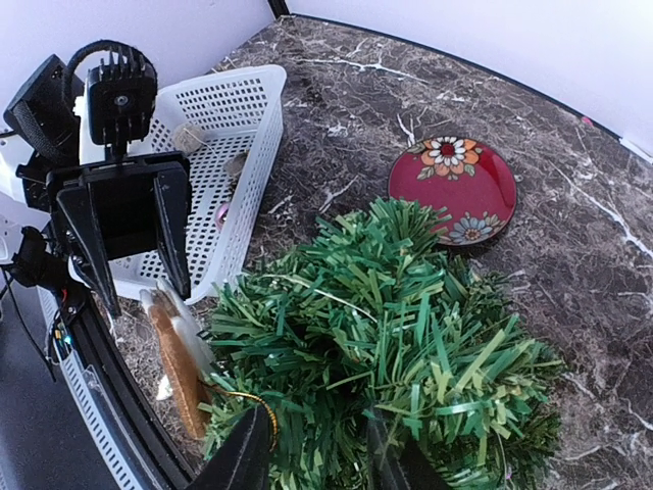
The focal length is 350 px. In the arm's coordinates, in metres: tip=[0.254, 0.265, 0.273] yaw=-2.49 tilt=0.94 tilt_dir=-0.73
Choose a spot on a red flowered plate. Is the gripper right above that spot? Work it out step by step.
Red flowered plate: at (456, 174)
Where the gripper would land: (341, 419)
Gap right in the image ≈ 0.114 m
Gap up in the image ≈ 0.266 m
Image right, in the arm's axes = (cos(yaw), sin(yaw)) = (cos(-2.49), sin(-2.49)) = (-0.795, -0.606)
Image up, in the arm's axes = (-sin(yaw), cos(yaw)) = (0.606, -0.795)
Move = gap right × image right + gap up × image up = 0.114 × (-0.795, -0.606) + 0.266 × (0.606, -0.795) = (0.071, -0.281) m
Target = tip + move = (0.254, 0.265) + (0.071, -0.281) = (0.325, -0.016) m
Length of the move = √(0.071² + (-0.281)²) = 0.290 m
Lined up (within 0.02 m)? 0.290 ≥ 0.02, so no
